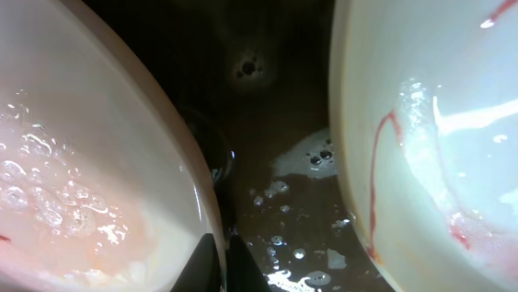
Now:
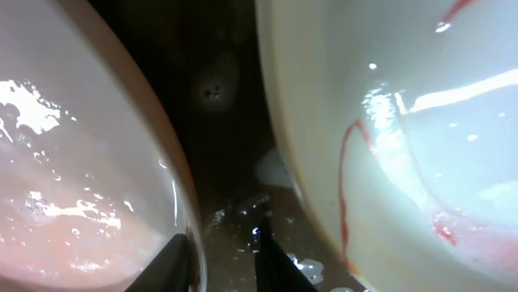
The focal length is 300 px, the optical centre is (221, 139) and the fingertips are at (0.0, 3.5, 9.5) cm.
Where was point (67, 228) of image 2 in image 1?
[84, 236]
